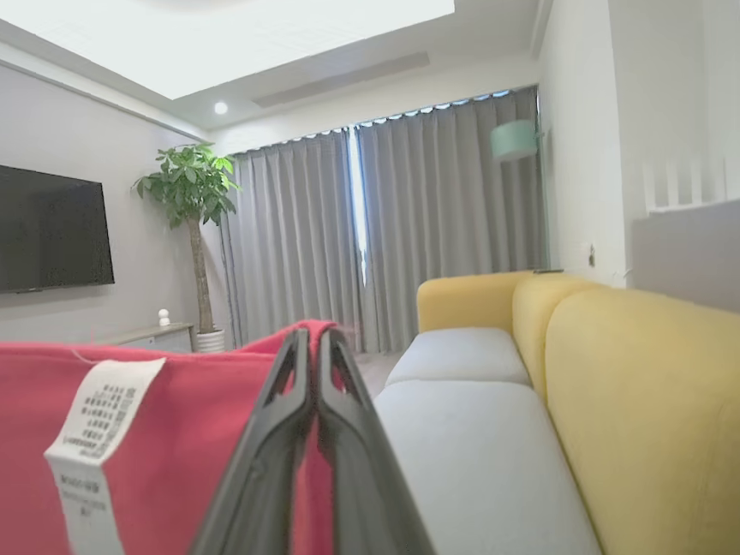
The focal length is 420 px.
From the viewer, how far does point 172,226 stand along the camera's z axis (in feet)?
11.347

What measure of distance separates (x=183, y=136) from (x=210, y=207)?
0.962 metres

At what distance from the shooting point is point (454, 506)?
769 mm

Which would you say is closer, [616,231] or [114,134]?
[616,231]

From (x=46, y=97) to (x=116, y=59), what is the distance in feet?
1.906

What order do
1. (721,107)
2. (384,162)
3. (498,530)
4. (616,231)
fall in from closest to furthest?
1. (498,530)
2. (721,107)
3. (616,231)
4. (384,162)

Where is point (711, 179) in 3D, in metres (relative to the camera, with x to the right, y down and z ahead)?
(1.107, -0.317, 1.522)

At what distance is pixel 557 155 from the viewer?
2.909 meters

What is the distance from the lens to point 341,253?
12.840ft

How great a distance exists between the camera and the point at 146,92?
3223 mm

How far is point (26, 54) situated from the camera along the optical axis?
2351mm

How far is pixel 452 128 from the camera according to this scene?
3646 millimetres

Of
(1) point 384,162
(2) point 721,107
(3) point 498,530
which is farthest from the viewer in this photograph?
(1) point 384,162

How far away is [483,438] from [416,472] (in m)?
0.250

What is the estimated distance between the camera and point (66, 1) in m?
2.192

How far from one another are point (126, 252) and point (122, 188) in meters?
0.485

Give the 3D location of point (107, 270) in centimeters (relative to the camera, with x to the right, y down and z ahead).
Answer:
(-180.9, -5.9, 270.3)

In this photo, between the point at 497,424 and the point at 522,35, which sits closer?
the point at 497,424

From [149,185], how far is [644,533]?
350.4cm

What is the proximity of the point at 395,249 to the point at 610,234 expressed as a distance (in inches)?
82.84

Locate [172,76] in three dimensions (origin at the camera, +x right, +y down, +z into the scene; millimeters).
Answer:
(-1547, -1585, 3224)

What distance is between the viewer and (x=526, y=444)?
1039 mm

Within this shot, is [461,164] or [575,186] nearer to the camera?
[575,186]
